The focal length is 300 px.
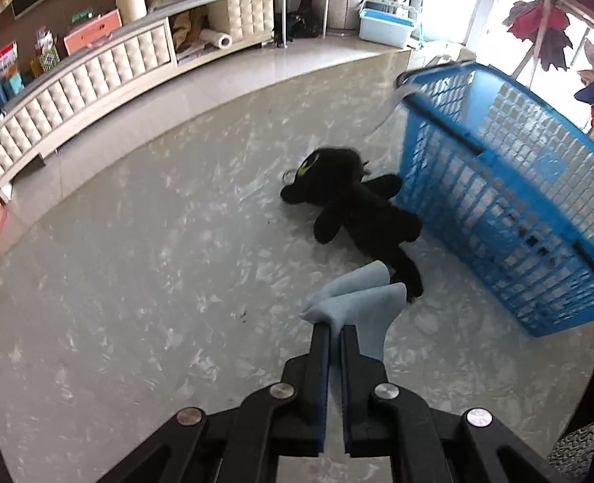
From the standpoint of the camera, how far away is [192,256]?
0.891 ft

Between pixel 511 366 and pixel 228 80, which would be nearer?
pixel 511 366

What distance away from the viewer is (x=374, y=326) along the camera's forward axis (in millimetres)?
130

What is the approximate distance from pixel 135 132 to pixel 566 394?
1.487 m

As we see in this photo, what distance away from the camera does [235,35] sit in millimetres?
1325

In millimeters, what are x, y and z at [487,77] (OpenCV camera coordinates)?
(195, -180, 235)

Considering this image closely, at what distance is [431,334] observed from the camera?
21.8 cm

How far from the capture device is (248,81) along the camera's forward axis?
1.276 metres

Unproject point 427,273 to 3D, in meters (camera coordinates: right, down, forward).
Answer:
(0.118, 0.028, 0.251)

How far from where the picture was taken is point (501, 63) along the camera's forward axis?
1.317 meters

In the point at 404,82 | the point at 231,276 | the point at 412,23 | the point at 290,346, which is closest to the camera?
the point at 404,82

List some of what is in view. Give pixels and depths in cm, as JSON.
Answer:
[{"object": "blue basket", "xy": [523, 200], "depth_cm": 14.0}, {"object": "marble table", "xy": [134, 268], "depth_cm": 26.7}, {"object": "light blue cloth", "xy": [360, 305], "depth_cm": 12.5}, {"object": "black plush toy", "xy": [353, 212], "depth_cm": 23.9}]

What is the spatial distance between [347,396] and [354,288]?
0.214 ft

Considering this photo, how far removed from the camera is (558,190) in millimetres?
224

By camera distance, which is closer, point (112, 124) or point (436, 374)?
point (436, 374)

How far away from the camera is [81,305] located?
24.5 cm

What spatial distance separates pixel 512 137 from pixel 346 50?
62.26 inches

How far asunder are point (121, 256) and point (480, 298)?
0.357m
